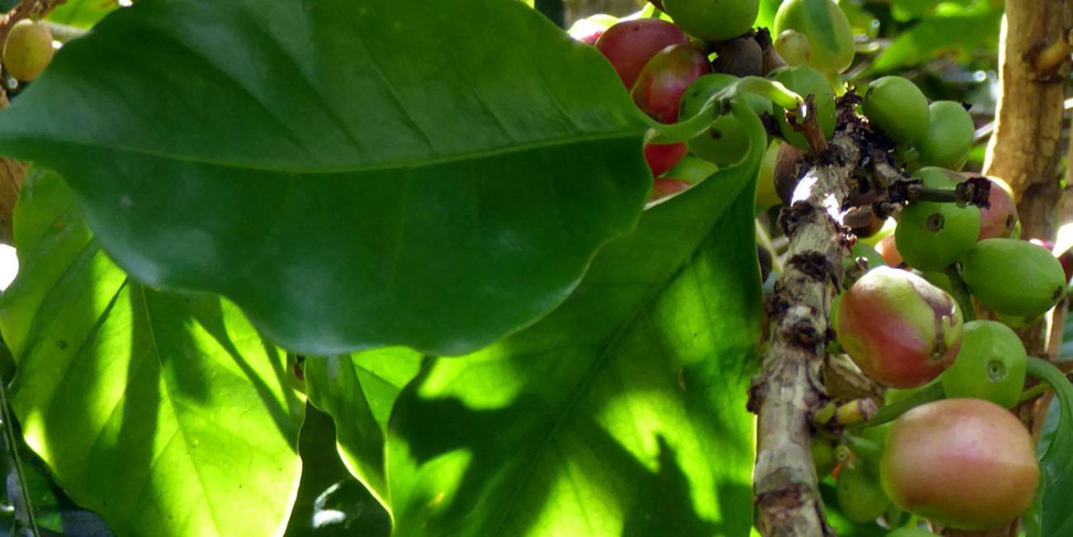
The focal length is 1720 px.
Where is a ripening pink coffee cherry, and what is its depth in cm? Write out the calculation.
Location: (900, 328)
Edges: (843, 297), (954, 358)
Size in pixels = sqrt((954 - 843)^2 + (358 - 297)^2) = 127 px
Actual size: about 1.3 cm
Distance = focal length * actual size / size in pixels = 1720 * 1.3 / 127 = 17.6 cm
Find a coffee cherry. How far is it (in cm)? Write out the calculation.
Location: (961, 464)
Edges: (883, 453), (1039, 475)
Size in pixels = sqrt((1039 - 883)^2 + (475 - 453)^2) = 158 px
Actual size: about 1.5 cm
Distance = focal length * actual size / size in pixels = 1720 * 1.5 / 158 = 16.3 cm
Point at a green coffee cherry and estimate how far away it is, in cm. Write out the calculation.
Location: (936, 226)
Edges: (926, 271), (948, 171)
Size in pixels = sqrt((948 - 926)^2 + (271 - 171)^2) = 102 px
Actual size: about 1.2 cm
Distance = focal length * actual size / size in pixels = 1720 * 1.2 / 102 = 20.2 cm
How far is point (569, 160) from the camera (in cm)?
18.6
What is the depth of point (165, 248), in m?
0.165
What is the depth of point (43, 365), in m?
0.220
